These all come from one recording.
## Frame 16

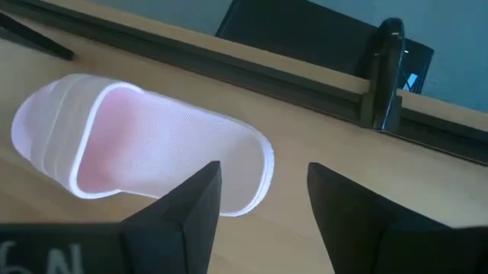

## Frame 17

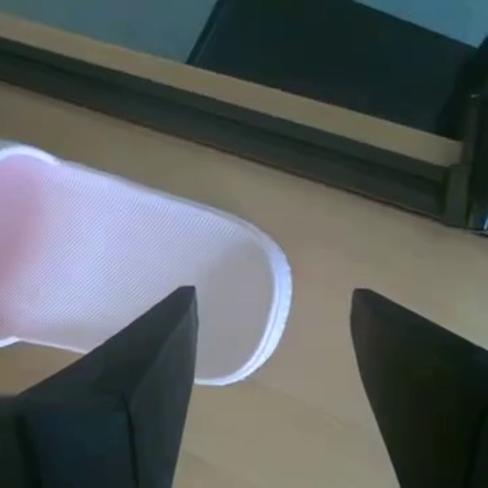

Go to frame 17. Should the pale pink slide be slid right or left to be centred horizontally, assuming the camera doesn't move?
right
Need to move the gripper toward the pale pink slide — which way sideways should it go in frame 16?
left
